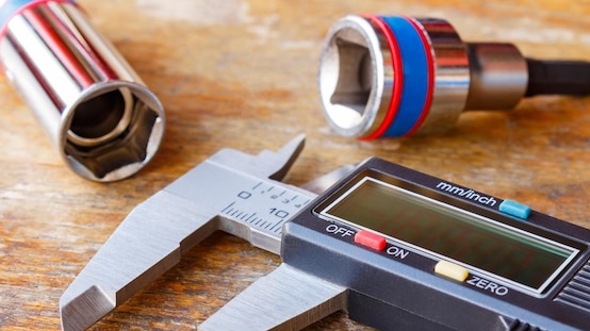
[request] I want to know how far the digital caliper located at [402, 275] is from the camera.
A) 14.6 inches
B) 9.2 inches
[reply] B
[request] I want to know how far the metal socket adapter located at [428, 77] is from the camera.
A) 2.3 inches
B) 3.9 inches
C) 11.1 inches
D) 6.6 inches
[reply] C
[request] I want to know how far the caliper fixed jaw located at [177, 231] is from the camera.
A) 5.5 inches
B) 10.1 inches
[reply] B
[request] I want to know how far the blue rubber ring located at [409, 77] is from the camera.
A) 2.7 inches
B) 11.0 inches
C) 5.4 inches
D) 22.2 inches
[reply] B
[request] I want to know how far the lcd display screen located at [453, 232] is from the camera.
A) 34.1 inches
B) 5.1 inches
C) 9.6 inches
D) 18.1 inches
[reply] C
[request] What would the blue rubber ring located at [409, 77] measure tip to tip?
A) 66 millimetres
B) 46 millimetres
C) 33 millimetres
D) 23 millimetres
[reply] D
